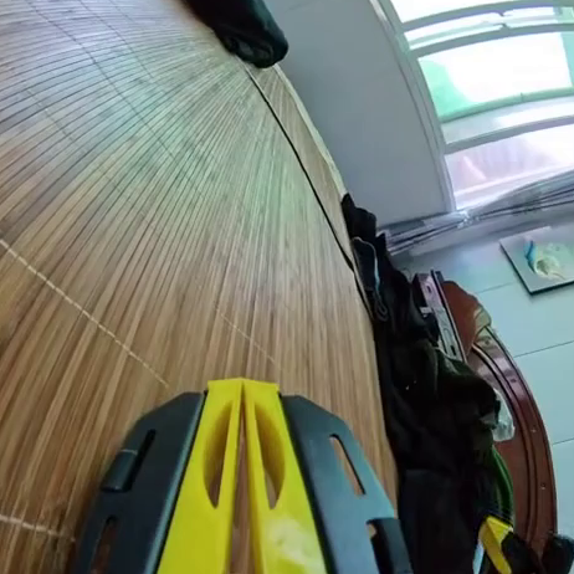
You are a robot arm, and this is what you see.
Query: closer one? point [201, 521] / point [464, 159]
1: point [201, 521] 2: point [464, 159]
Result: 1
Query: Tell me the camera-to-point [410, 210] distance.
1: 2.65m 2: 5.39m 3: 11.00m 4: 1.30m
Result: 1
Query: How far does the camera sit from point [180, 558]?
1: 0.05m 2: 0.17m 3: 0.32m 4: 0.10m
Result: 1
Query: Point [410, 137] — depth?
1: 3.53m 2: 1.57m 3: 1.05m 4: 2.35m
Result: 4
